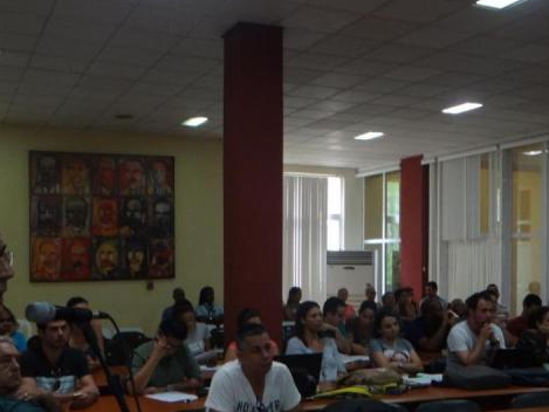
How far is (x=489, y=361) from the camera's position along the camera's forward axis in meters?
5.60

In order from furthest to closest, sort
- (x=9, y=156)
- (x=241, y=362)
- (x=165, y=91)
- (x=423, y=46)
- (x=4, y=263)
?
(x=9, y=156) → (x=165, y=91) → (x=423, y=46) → (x=241, y=362) → (x=4, y=263)

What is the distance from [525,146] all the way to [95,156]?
21.8ft

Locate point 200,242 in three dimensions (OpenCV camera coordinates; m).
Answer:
(-1.13, 0.57, 10.64)

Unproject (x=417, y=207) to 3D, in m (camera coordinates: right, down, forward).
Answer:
(2.67, 0.04, 12.93)

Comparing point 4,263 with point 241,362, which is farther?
point 241,362

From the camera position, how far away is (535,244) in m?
11.0

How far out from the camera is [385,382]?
15.7 ft

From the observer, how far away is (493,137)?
11.0 metres

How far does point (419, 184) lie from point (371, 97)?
497 centimetres

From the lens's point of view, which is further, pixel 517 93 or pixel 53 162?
pixel 53 162

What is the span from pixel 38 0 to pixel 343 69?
3049 mm

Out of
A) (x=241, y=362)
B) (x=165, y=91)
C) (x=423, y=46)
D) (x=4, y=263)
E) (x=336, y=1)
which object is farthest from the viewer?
(x=165, y=91)

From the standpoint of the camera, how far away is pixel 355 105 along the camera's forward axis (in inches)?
340

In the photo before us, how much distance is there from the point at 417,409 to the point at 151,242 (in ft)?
21.9

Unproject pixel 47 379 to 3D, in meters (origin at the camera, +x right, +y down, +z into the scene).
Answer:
(-1.46, 1.12, 4.39)

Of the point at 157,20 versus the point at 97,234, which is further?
the point at 97,234

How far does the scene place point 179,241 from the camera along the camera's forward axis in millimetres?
10524

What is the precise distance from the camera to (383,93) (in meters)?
7.96

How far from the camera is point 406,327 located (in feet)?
24.8

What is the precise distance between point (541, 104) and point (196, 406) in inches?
251

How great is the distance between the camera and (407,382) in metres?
4.97

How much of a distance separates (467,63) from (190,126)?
4.35 m
